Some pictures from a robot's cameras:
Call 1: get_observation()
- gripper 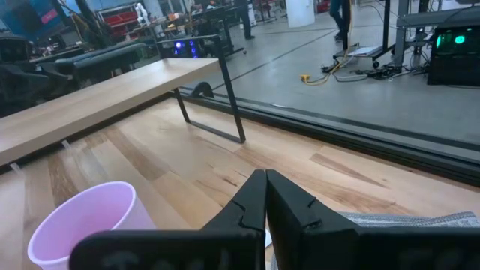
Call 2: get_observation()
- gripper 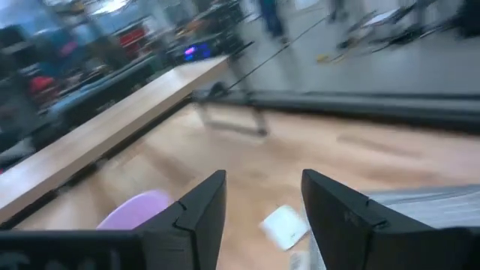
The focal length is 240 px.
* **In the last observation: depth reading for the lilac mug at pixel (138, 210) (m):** 0.26
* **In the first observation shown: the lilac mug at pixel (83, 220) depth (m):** 0.24
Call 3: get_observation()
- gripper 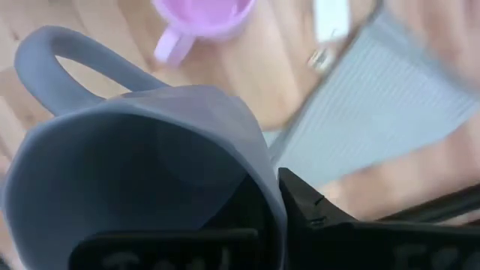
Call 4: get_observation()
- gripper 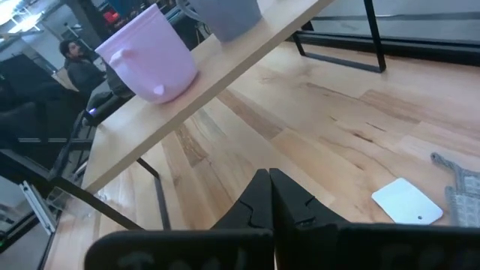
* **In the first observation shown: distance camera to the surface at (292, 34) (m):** 3.70
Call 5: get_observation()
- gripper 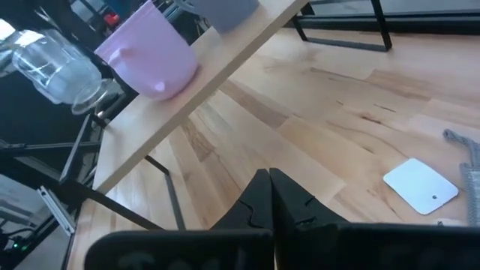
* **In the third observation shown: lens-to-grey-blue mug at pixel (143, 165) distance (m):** 0.13
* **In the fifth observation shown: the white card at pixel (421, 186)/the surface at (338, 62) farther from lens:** surface at (338, 62)
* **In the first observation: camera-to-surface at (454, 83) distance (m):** 1.68
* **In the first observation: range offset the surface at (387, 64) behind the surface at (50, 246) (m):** 2.06
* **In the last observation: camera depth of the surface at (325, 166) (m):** 0.29
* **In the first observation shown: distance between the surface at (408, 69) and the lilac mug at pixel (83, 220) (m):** 2.57
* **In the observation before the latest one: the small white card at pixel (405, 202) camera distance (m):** 0.22
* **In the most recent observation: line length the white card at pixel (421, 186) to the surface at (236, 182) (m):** 0.22
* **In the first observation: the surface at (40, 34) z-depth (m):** 0.89
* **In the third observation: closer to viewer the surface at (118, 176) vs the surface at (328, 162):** surface at (118, 176)
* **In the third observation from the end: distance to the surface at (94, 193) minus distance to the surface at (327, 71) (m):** -0.18
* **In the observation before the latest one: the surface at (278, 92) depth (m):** 0.47
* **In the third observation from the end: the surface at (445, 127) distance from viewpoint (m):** 0.29
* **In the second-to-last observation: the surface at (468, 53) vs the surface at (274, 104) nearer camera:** surface at (468, 53)
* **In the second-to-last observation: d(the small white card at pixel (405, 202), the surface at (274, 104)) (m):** 0.27
